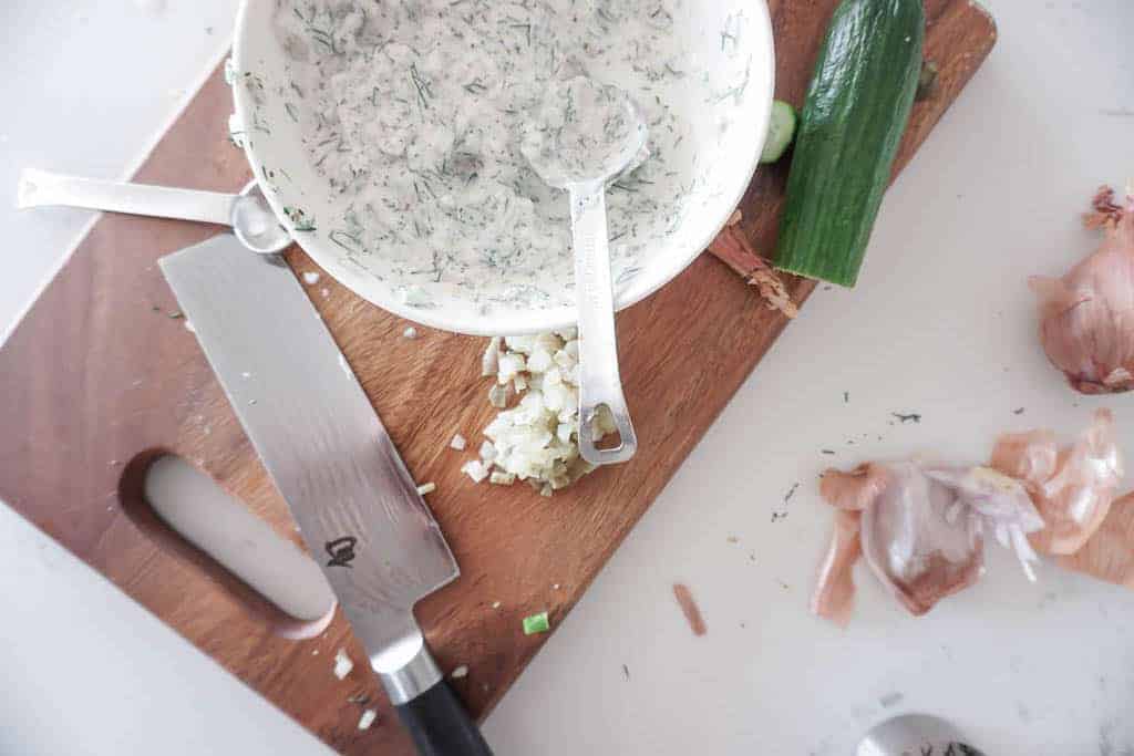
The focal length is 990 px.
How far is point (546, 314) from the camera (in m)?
0.340
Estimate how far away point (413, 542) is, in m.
0.393
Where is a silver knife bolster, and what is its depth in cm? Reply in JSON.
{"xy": [410, 675], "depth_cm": 38.3}
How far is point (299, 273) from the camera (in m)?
0.398
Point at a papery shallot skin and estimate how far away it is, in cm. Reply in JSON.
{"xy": [894, 538], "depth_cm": 44.4}
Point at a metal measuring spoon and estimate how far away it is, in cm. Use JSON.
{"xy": [581, 168], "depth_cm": 35.9}
